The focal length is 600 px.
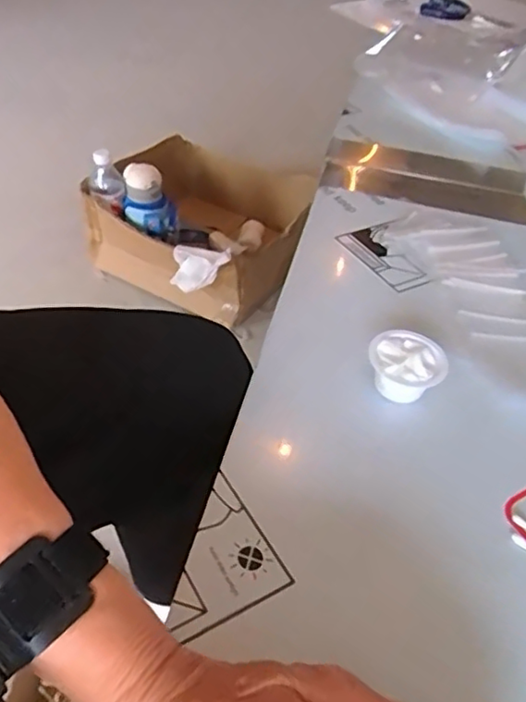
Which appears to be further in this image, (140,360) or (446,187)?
(446,187)

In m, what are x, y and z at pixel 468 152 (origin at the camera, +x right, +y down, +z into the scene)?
(0.247, -0.240, 0.743)

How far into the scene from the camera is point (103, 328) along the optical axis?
16.06 inches

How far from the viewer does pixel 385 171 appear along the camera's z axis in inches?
27.10

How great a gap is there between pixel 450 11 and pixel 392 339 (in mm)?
994

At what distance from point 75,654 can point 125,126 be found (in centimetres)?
211.3

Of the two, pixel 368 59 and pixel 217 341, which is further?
pixel 368 59

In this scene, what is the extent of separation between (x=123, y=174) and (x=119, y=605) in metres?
1.021

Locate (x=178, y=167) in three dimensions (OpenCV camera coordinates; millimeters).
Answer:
(-197, -426, 1410)

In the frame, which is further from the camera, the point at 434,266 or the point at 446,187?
the point at 446,187

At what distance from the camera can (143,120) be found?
80.71 inches

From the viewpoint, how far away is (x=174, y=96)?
1957 mm

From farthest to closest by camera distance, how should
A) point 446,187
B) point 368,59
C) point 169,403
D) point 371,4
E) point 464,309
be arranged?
1. point 371,4
2. point 368,59
3. point 446,187
4. point 464,309
5. point 169,403

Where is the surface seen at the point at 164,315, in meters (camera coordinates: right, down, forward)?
(-0.070, -0.025, 0.421)

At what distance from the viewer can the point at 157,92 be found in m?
1.950

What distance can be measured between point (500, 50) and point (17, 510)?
40.65 inches

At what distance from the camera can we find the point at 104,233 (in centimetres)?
116.3

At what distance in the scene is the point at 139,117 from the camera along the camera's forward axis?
6.745 ft

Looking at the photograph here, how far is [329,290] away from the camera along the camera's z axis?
1.731 feet

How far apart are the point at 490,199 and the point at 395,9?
0.673 m

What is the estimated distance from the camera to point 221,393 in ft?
1.371

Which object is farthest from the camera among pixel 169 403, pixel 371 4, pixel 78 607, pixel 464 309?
pixel 371 4

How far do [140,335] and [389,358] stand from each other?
173 millimetres
